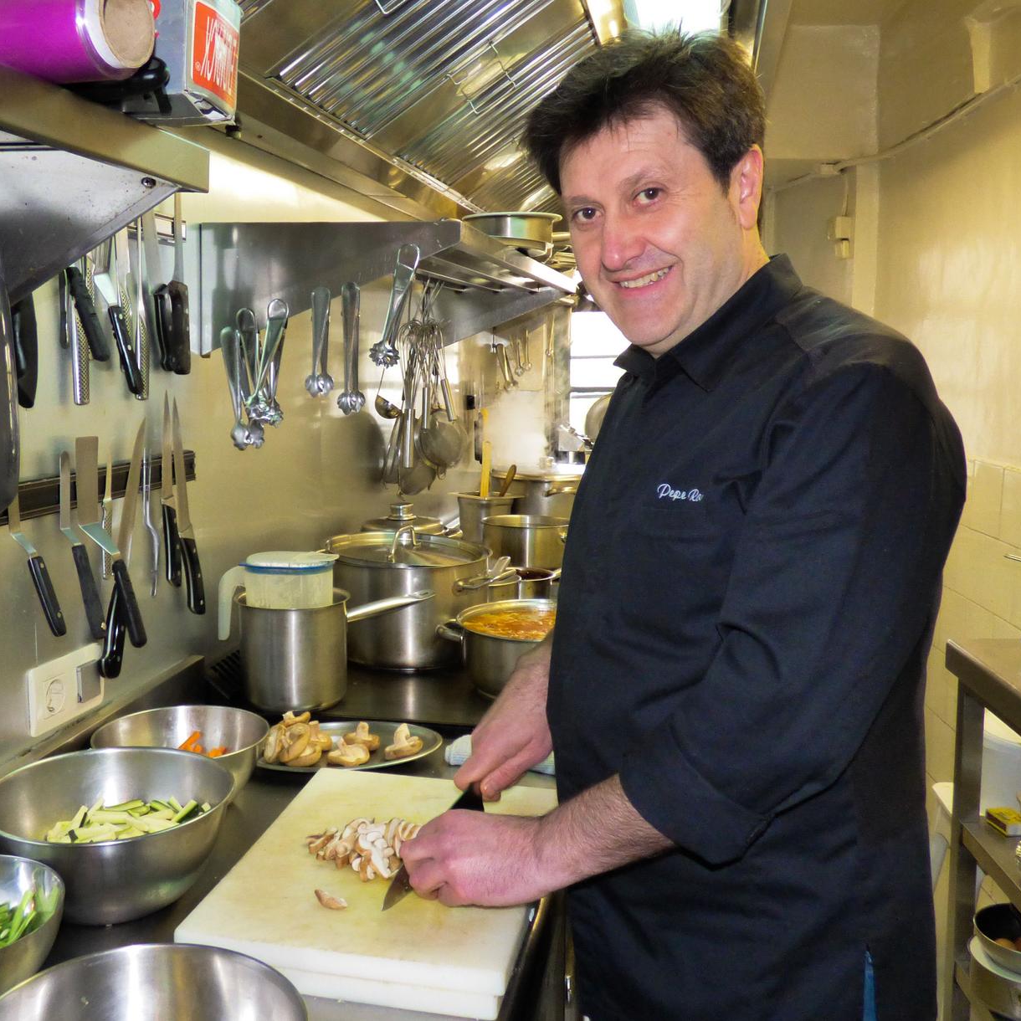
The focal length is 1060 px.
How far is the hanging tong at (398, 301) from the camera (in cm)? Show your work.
Opposite edges: (410, 244), (383, 368)
Physical size parallel to the image plane ≈ 24.3 cm
Size in pixels = sqrt((410 - 383)^2 + (368 - 244)^2) = 127 px
Distance = focal length * physical size / size in pixels = 1060 * 24.3 / 127 = 202.8 cm
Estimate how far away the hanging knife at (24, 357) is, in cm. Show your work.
Opposite edges: (23, 298), (29, 408)
Physical size parallel to the image plane ≈ 13.6 cm
Size in pixels = sqrt((29 - 23)^2 + (408 - 298)^2) = 110 px
Distance = focal length * physical size / size in pixels = 1060 * 13.6 / 110 = 131.1 cm
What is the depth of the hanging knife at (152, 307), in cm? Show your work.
Opposite edges: (150, 212), (157, 368)
Physical size parallel to the image plane ≈ 25.0 cm
Size in pixels = sqrt((157 - 150)^2 + (368 - 212)^2) = 156 px
Distance = focal length * physical size / size in pixels = 1060 * 25.0 / 156 = 169.9 cm
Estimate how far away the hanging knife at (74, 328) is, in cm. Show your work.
Opposite edges: (64, 270), (86, 404)
Physical size parallel to the image plane ≈ 19.3 cm
Size in pixels = sqrt((86 - 64)^2 + (404 - 270)^2) = 136 px
Distance = focal length * physical size / size in pixels = 1060 * 19.3 / 136 = 150.4 cm
